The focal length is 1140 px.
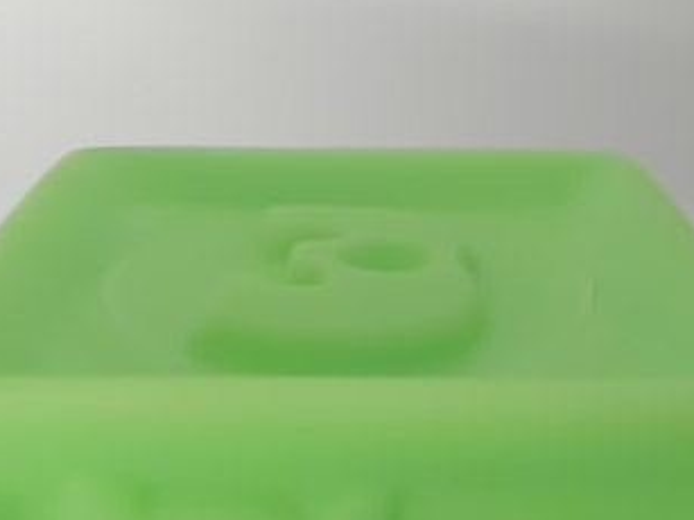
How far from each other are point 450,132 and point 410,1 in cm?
3.3

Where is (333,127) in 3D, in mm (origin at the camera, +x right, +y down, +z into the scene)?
(-3, -32, 276)

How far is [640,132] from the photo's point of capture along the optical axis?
0.900ft

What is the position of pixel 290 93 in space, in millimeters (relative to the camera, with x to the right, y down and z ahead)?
(-14, -40, 274)

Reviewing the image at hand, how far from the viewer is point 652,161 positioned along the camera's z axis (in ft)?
0.908

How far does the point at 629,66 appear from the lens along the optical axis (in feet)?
0.884

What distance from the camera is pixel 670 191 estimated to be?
279 mm

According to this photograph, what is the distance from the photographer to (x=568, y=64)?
27.0cm

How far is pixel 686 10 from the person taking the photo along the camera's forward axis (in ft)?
0.869

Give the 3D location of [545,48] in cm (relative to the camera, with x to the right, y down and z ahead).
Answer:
(4.7, -5.0, 26.9)

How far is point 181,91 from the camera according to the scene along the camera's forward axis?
0.274 meters

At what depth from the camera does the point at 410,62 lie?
0.887 ft

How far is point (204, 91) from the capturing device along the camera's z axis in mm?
274
